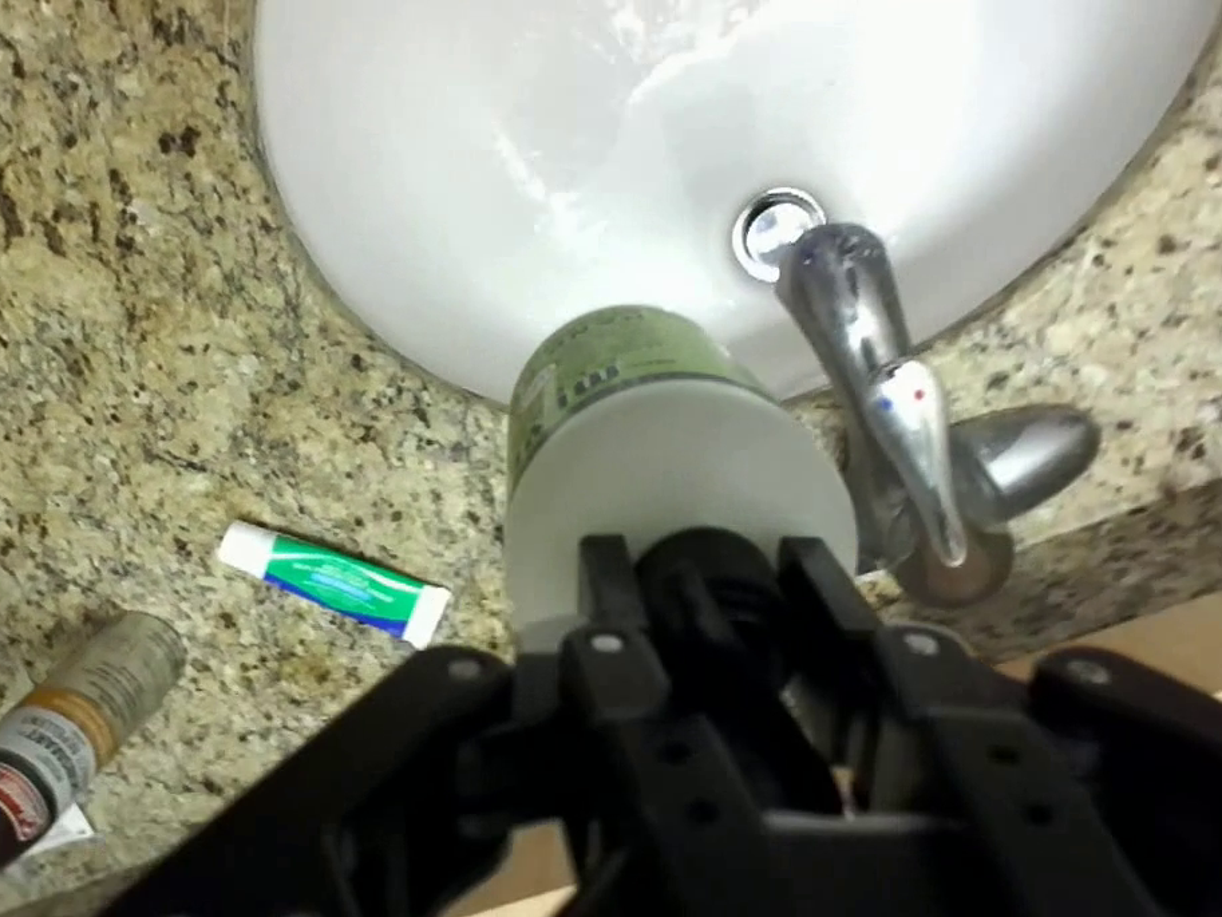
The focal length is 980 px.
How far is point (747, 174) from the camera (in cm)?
42.9
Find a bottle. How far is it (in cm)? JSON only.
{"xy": [19, 774], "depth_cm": 43.1}
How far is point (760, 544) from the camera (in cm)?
16.9
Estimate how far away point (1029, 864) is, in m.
0.08
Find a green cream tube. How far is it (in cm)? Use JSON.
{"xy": [335, 580], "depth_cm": 50.1}
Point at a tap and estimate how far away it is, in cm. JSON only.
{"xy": [941, 477], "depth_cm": 33.6}
